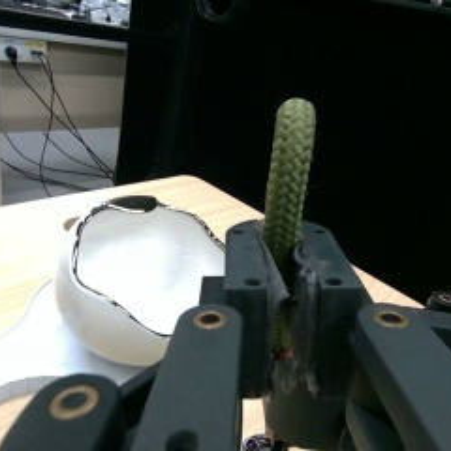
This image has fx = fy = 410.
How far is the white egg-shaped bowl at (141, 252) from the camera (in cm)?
32.2
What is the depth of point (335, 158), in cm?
113.4
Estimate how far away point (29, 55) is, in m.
1.461
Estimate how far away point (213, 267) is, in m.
0.345
